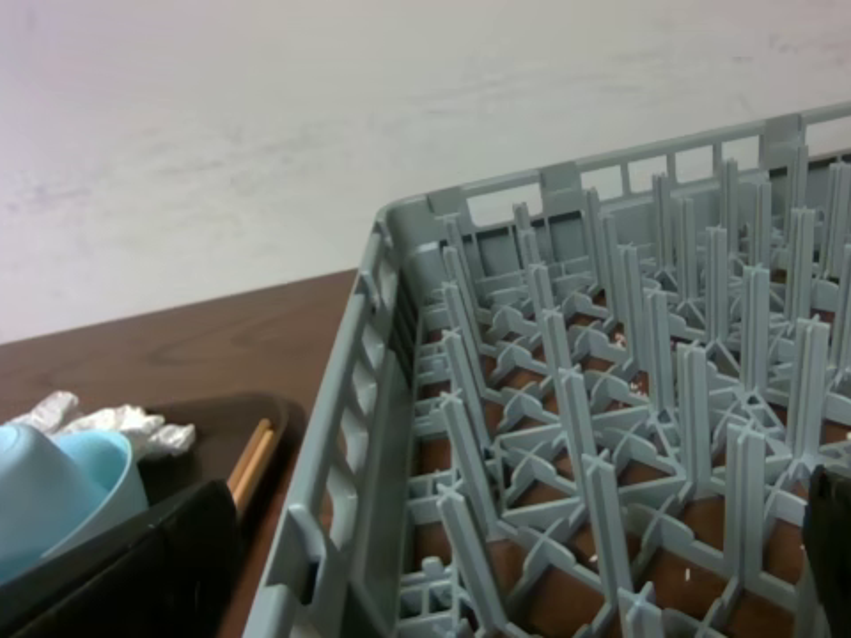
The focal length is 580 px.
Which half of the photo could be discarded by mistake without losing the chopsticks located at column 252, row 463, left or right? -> Right
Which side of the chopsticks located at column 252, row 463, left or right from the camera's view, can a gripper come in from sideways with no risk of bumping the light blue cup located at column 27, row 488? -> Right
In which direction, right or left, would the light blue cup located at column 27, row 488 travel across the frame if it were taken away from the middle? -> Left
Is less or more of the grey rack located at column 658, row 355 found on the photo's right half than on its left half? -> More
